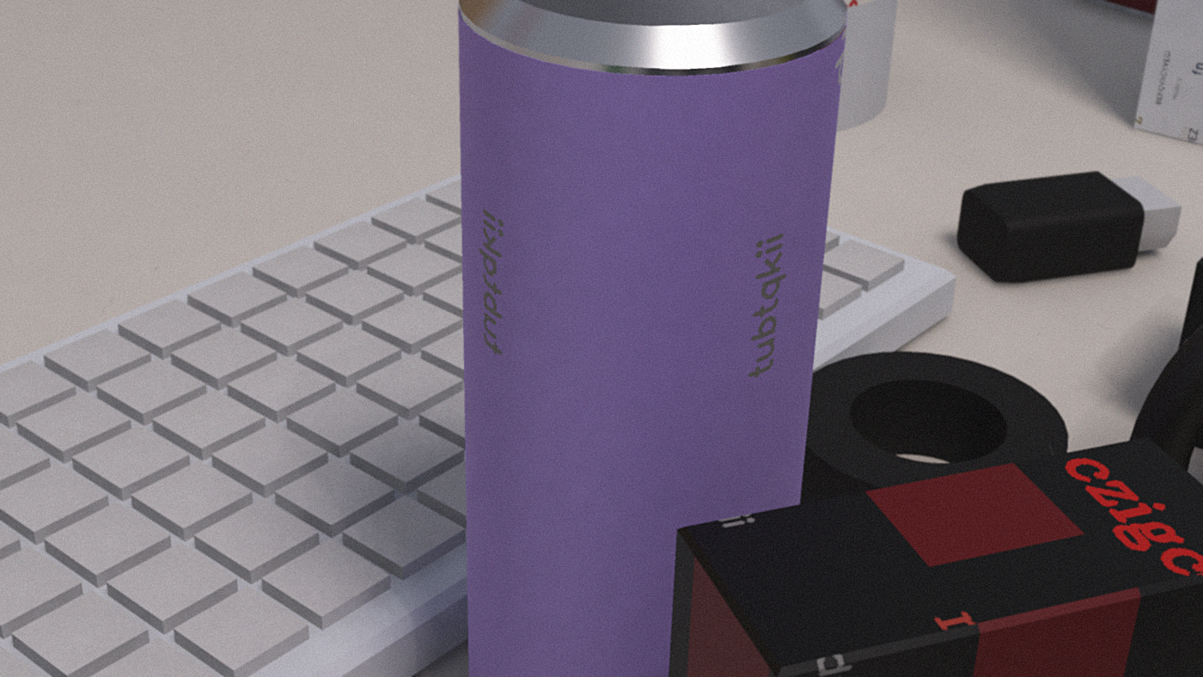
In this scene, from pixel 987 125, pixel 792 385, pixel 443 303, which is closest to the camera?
pixel 792 385

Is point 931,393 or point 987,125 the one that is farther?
point 987,125

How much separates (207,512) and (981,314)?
0.206 m

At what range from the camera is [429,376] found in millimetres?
369

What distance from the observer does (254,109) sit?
540mm

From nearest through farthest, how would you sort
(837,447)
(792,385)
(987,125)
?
(792,385)
(837,447)
(987,125)

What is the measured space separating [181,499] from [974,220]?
0.743ft

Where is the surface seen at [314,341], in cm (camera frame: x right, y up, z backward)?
(-6.4, -0.1, -38.5)

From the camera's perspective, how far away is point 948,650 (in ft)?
0.628

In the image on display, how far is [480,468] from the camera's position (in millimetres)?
261

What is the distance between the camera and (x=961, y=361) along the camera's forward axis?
1.235 feet

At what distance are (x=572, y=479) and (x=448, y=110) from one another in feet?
1.029

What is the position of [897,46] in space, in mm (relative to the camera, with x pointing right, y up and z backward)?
(103, 101, -605)

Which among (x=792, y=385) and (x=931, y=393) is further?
(x=931, y=393)

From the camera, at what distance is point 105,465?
337 mm

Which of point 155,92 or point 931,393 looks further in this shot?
point 155,92

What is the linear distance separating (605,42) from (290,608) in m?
0.134

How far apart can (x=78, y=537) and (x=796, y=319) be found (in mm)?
147

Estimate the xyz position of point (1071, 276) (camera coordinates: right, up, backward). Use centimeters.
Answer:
(12.3, 1.6, -45.3)

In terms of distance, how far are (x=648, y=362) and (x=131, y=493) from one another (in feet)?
0.457

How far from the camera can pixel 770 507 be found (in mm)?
258

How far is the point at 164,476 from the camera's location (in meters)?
0.338

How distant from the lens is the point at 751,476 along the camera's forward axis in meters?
0.251
